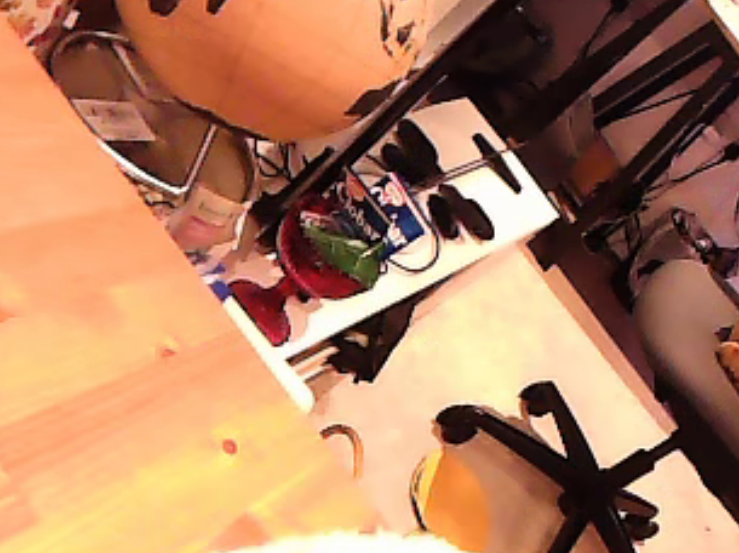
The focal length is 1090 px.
Q: Find the real distance, not the image one, between the spot at pixel 696,272 and the spot at pixel 90,86. Give it in mm.
A: 1572 mm
Q: The spot at pixel 386,187 and the spot at pixel 342,525: which of them is farther from the lens?
A: The spot at pixel 386,187
Q: For the spot at pixel 696,272 and the spot at pixel 212,185, how much farther from the camera is the first? Give it in mm.
A: 1240 mm
Q: Can you tell how far the spot at pixel 139,90 is from the camera? Give it in mm.
A: 1033 mm
Q: From this vantage point, how far off is the spot at pixel 90,86? Give it in mm.
A: 1032 mm
